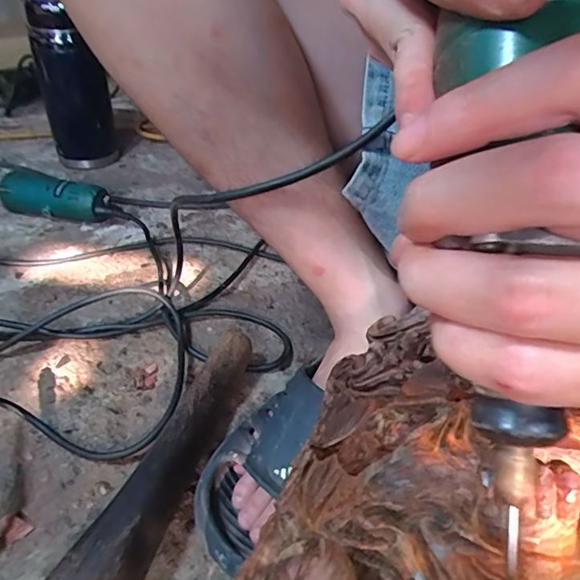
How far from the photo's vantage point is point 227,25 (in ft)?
0.861

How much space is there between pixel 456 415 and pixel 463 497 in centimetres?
2.9

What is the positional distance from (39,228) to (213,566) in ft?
1.715

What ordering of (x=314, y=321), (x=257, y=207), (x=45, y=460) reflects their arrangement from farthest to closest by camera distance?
(x=314, y=321) > (x=45, y=460) > (x=257, y=207)

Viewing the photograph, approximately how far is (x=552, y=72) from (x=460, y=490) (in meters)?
0.123

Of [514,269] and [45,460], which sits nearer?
[514,269]

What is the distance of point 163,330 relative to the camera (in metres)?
0.495

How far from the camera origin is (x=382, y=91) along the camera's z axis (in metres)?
0.305

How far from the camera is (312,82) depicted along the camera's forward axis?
0.303 meters

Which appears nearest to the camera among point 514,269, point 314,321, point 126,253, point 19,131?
point 514,269

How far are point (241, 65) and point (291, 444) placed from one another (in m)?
0.239

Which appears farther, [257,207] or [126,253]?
[126,253]

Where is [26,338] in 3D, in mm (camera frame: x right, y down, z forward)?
(-250, 47, 470)

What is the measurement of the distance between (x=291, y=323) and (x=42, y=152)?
62.8 cm

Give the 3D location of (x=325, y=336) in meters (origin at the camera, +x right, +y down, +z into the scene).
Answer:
(0.036, 0.048, 0.509)

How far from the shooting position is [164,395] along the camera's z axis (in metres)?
0.437

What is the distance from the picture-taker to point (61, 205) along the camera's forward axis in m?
0.670

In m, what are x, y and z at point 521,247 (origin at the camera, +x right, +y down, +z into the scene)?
(0.055, -0.010, 0.118)

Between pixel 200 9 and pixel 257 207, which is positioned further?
pixel 257 207

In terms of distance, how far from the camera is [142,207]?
73.4cm

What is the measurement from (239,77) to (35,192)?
490 mm

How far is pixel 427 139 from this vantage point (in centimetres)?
12.5

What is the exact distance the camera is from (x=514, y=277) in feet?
0.353
